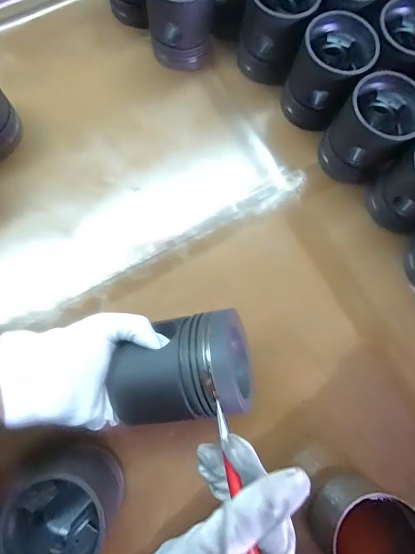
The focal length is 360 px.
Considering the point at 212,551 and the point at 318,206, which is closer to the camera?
the point at 212,551

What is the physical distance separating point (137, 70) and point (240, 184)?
0.252m

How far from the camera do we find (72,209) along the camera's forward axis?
490 millimetres

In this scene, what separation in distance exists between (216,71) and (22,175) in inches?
12.96

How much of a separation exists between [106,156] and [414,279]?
1.521 feet

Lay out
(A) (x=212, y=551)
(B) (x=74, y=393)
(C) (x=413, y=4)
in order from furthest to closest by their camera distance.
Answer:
(C) (x=413, y=4) > (B) (x=74, y=393) > (A) (x=212, y=551)

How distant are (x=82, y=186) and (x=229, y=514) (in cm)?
43.6

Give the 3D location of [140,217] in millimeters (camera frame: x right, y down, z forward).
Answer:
(-93, -83, 494)

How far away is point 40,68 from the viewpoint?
536 mm

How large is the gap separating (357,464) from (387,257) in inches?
10.86

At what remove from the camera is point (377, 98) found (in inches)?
17.59

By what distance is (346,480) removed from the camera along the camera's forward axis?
0.443 m

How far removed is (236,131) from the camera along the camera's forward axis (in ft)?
1.702

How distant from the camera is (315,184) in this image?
1.705 ft

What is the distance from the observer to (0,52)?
0.524 m

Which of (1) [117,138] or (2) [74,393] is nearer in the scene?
(2) [74,393]

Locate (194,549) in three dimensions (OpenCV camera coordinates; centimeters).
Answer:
(-0.8, 15.8, 21.0)

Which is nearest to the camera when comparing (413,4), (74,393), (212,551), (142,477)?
(212,551)

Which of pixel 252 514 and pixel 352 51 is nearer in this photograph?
pixel 252 514

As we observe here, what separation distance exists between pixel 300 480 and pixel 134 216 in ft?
1.251

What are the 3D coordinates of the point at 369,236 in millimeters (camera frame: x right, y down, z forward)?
(234, -59, 518)

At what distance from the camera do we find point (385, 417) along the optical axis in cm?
45.6

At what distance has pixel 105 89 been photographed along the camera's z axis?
54.8 cm
